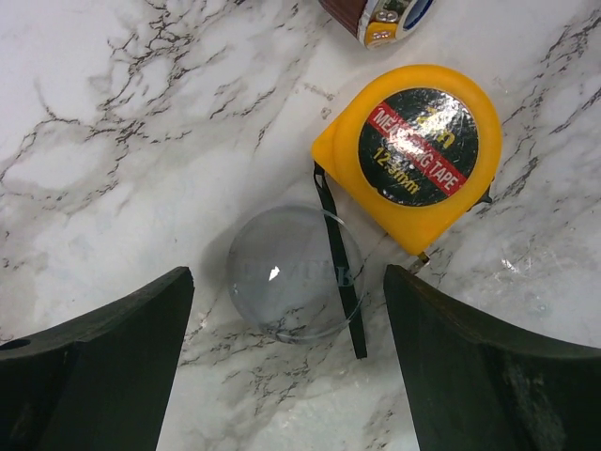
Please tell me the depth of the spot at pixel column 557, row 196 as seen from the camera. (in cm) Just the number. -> 14.1
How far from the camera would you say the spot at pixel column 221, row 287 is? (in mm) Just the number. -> 162
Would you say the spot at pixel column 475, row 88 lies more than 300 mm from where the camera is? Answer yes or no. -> No
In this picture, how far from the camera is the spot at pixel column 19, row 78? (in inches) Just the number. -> 6.4
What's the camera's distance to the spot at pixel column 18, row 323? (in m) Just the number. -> 0.176
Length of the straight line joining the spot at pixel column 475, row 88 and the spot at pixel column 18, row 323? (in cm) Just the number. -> 22.3
